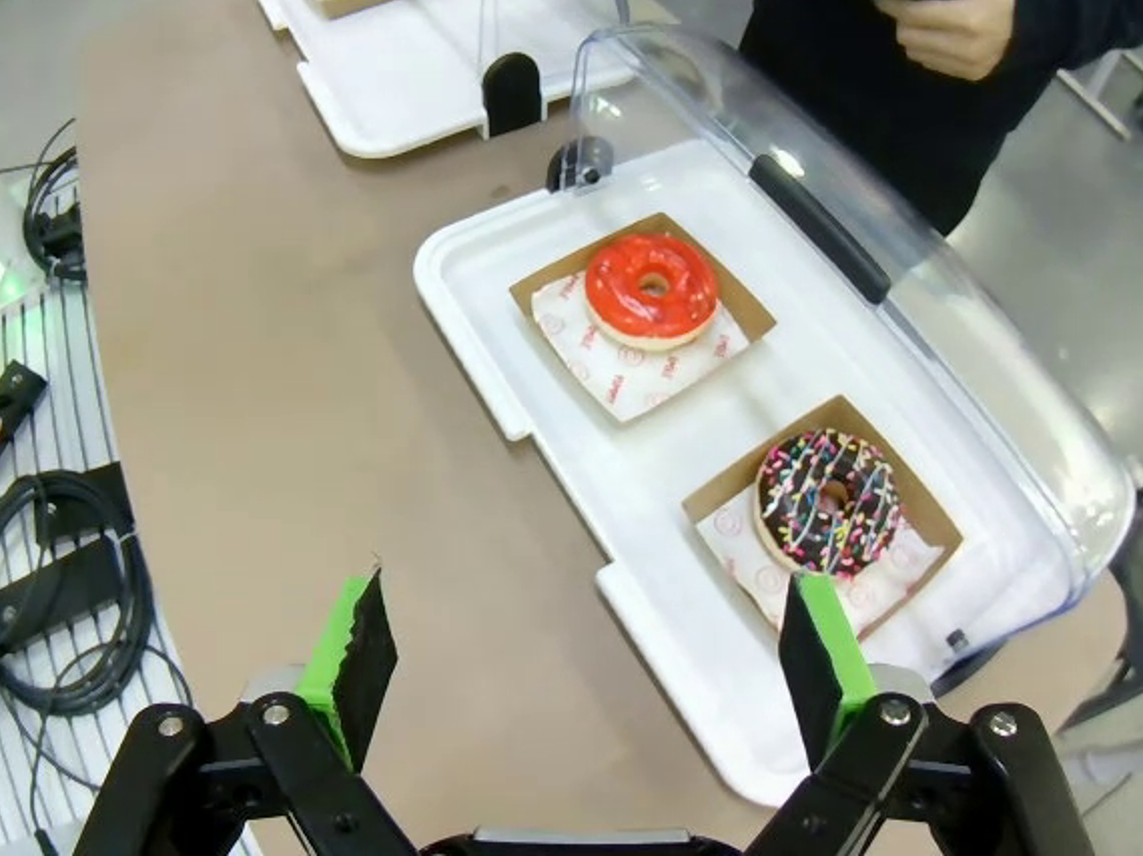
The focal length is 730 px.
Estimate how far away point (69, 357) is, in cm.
65.6
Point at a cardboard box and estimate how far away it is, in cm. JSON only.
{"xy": [343, 3], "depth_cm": 70.2}
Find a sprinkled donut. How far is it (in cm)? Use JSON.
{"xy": [831, 510], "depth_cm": 41.5}
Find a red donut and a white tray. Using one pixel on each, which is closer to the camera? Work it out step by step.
Red donut: pixel (652, 283), depth ≈ 49.9 cm
White tray: pixel (686, 616), depth ≈ 41.0 cm
Comparison: 41.0 < 49.9
Closer: white tray
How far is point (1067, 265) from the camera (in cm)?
184.9
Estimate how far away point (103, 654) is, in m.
0.503
